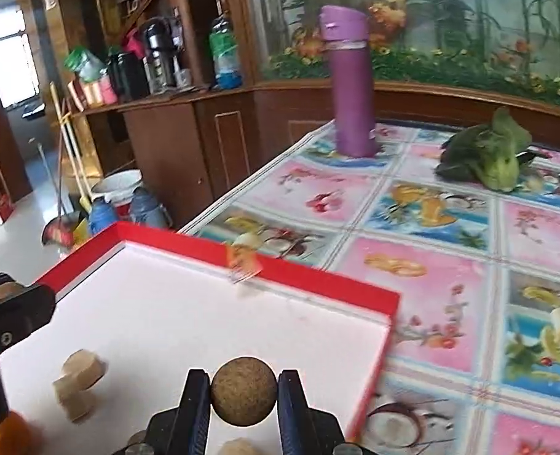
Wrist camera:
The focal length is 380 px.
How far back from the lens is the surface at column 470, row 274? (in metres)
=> Somewhere near 0.288 m.
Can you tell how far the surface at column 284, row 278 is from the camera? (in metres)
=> Somewhere near 0.274 m.
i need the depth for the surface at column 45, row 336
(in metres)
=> Looks like 0.244 m.
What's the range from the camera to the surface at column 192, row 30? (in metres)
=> Approximately 1.409 m.
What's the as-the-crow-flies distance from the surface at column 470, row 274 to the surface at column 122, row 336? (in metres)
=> Roughly 0.279 m in a straight line.
